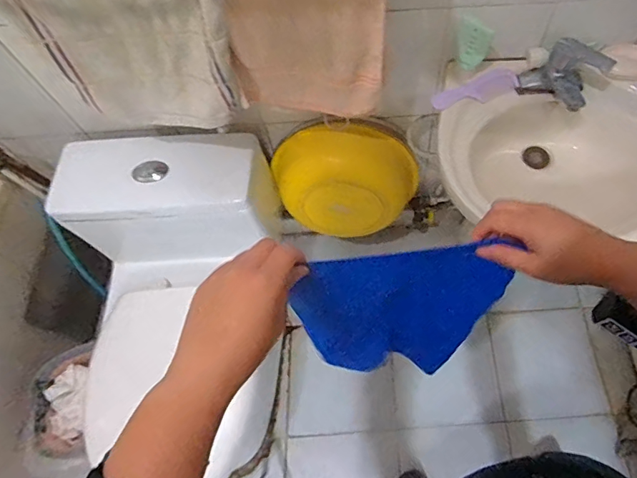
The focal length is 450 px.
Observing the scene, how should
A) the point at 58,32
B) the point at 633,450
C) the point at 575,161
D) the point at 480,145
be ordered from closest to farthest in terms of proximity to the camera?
the point at 58,32 < the point at 575,161 < the point at 480,145 < the point at 633,450

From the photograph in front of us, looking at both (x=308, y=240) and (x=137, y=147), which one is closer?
(x=137, y=147)

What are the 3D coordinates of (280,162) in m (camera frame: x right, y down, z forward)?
(-0.082, -0.181, 1.061)

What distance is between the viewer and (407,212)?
1.339 metres

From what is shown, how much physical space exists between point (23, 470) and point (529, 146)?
4.297 ft

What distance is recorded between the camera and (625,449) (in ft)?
3.555

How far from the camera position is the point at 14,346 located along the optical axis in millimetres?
1209

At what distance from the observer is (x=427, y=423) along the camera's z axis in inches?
48.45

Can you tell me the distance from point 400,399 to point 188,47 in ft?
3.360

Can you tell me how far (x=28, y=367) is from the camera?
1.226 metres

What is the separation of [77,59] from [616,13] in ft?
3.078

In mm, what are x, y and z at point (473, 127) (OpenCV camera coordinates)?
(294, -211, 797)

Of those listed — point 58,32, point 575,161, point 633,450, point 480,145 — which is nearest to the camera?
point 58,32

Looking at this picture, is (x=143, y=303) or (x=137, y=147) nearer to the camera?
(x=137, y=147)

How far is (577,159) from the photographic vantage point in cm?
83.6

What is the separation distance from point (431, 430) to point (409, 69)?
935mm

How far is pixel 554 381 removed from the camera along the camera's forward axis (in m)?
1.175

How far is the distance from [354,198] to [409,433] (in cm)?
66.0

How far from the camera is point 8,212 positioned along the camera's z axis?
48.10 inches

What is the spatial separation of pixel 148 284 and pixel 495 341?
911 millimetres

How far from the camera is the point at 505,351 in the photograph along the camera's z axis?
1227 mm

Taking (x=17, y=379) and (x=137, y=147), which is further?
(x=17, y=379)

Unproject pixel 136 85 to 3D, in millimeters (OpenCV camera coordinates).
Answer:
(-286, -250, 754)
